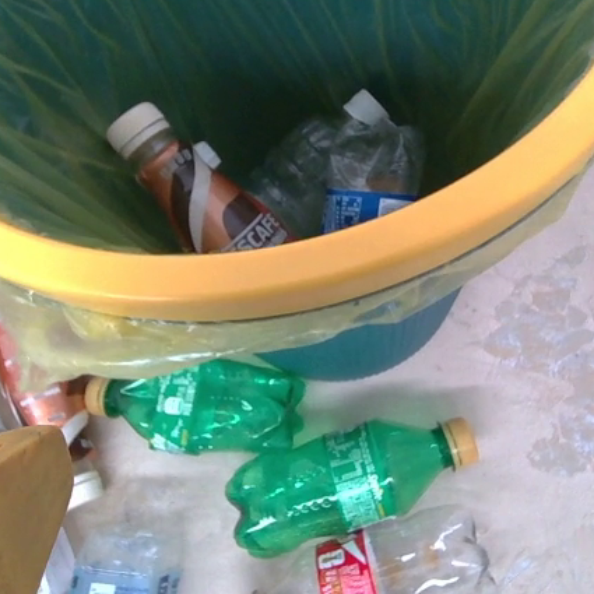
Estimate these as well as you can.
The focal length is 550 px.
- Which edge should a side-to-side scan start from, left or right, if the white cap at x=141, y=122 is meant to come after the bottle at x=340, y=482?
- Right.
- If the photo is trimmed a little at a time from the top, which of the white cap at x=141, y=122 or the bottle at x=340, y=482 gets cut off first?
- The white cap.
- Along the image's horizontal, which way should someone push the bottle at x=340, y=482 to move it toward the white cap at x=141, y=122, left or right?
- Left.
